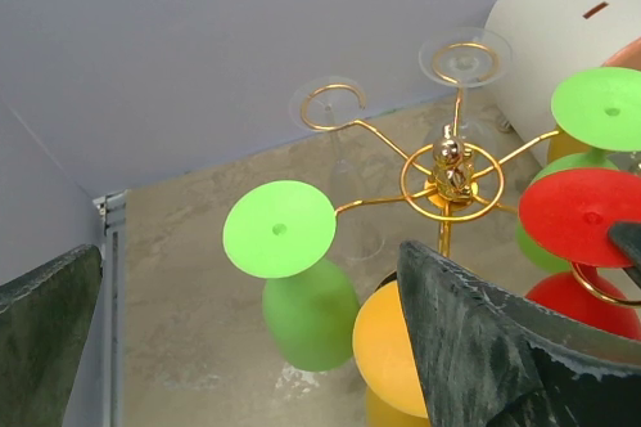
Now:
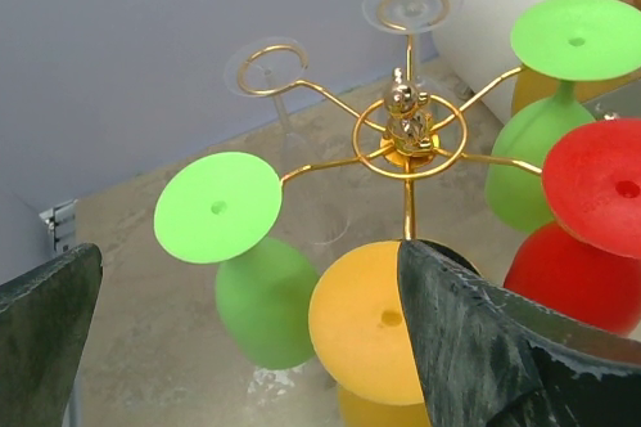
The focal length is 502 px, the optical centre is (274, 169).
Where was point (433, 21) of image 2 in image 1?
[482, 77]
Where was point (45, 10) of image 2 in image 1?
[122, 20]
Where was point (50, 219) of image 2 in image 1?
[102, 205]
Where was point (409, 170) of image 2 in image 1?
[448, 213]
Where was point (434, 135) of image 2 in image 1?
[474, 183]
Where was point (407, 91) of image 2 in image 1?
[454, 147]
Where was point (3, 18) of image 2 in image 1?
[84, 25]
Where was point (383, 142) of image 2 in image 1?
[427, 184]
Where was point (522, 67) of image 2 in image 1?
[559, 131]
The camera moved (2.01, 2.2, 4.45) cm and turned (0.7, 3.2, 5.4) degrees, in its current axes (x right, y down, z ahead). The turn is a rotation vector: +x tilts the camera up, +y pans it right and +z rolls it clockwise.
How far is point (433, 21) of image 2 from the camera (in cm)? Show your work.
Same point in image 1: (482, 77)
Lens distortion: small
Corrected for the turn = (482, 77) rotated by (-0.7, -3.2, -5.4) degrees = (440, 68)
Parallax in y = 68 − 21 = 47 px
Pixels from centre = 68 − 169 = -101 px
Depth = (focal length × move down − pixels from centre × move ahead) / parallax = (502 × 2.2 − (-101) × 4.45) / 47 = (1104.4 − (-449.45)) / 47 = 1553.85 / 47 = 33.1 cm
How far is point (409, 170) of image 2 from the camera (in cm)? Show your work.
Same point in image 1: (448, 213)
Lens distortion: small
Corrected for the turn = (448, 213) rotated by (-0.7, -3.2, -5.4) degrees = (421, 203)
Parallax in y = 203 − 170 = 33 px
Pixels from centre = 203 − 169 = 34 px
Depth = (focal length × move down − pixels from centre × move ahead) / parallax = (502 × 2.2 − 34 × 4.45) / 33 = (1104.4 − 151.3) / 33 = 953.1 / 33 = 28.9 cm
